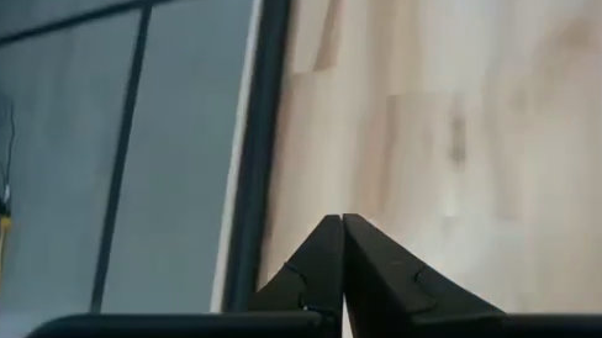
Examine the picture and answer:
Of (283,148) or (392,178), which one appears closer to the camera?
(392,178)

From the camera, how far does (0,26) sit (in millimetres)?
2687

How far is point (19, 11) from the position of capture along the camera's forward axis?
2.590 metres

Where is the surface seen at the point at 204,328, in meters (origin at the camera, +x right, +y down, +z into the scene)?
(-0.008, 0.014, 0.035)

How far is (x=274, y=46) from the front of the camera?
13.41 inches

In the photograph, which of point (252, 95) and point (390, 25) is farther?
point (252, 95)

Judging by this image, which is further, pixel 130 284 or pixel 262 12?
pixel 130 284

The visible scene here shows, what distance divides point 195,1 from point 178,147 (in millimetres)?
648

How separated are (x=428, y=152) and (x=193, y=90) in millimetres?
1506

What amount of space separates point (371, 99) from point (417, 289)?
24.6 cm

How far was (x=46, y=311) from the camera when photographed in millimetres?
1888

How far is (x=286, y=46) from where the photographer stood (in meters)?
0.347

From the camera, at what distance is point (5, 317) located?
2.043m

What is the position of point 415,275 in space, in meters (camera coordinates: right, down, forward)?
(0.020, 0.019, 0.070)

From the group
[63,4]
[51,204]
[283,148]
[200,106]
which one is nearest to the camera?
[283,148]

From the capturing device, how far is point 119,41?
197.2cm

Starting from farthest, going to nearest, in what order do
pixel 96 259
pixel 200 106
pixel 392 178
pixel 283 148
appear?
pixel 96 259
pixel 200 106
pixel 283 148
pixel 392 178

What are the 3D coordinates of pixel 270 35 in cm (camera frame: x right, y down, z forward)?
(-2.6, -11.5, 34.0)

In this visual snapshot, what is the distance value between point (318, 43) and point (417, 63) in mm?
88

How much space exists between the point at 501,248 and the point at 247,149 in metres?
0.198

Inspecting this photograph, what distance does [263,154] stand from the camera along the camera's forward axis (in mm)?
329

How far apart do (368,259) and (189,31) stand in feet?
5.961

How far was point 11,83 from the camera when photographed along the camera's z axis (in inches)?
97.00
